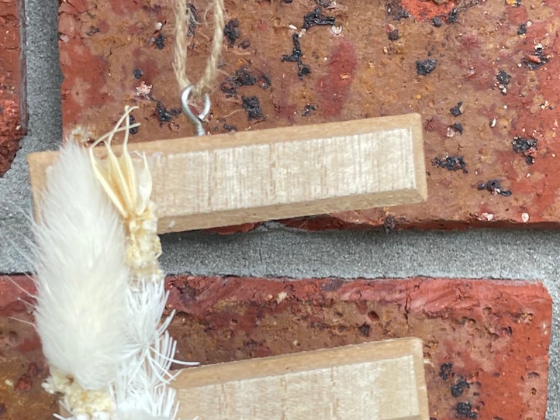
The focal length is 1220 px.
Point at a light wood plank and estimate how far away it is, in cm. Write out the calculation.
Location: (279, 173)
Endpoints: (34, 191), (423, 161)
Size in the image = √((423 − 34)² + (191 − 161)²) = 390 px
Real size ≈ 8.7 cm
Depth = focal length × real size / size in the image = 1220 × 8.7 / 390 = 27.2 cm
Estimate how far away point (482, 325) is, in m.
0.313
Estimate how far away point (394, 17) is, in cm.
30.2
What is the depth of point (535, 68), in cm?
30.4
